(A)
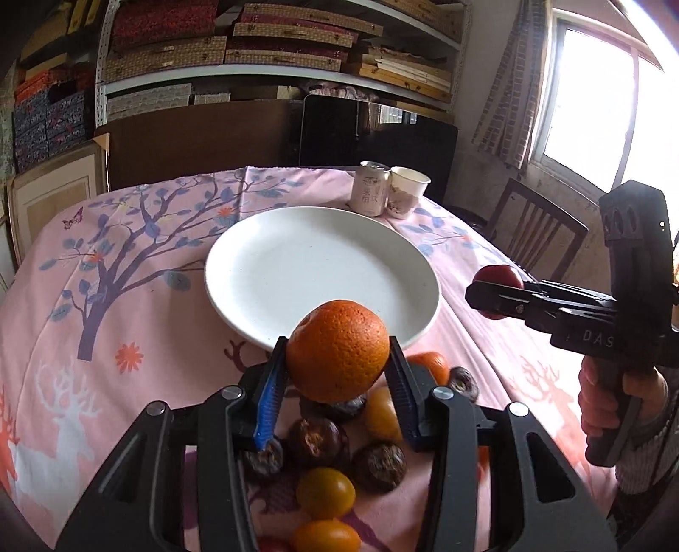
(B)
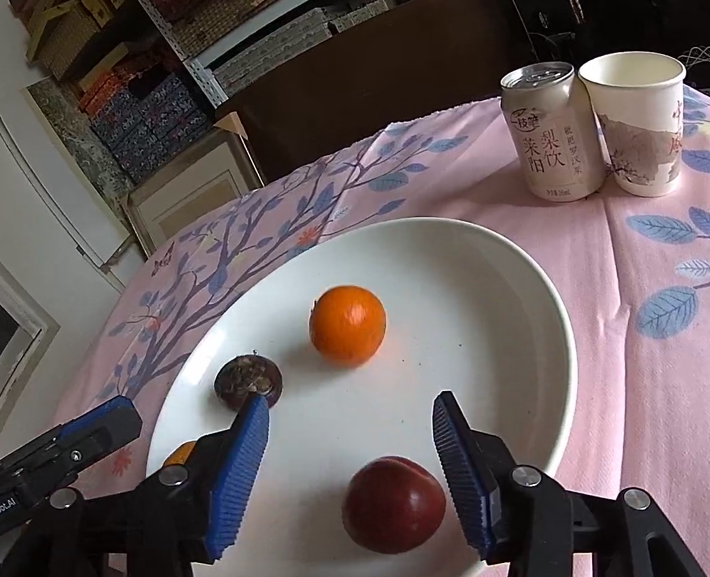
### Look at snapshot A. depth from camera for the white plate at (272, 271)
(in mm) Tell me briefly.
The camera is 294 mm from the white plate at (272, 271).

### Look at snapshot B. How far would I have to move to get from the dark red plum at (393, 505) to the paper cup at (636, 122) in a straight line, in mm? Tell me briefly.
It comes to 237 mm.

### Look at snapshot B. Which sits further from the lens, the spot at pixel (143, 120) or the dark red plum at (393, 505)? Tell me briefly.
That's the spot at pixel (143, 120).

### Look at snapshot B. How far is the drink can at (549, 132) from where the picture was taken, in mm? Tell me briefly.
About 215 mm from the camera.

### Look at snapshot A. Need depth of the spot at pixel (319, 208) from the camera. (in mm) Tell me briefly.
Close to 375 mm.

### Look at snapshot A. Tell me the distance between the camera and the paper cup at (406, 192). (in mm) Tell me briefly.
I'd say 431 mm.

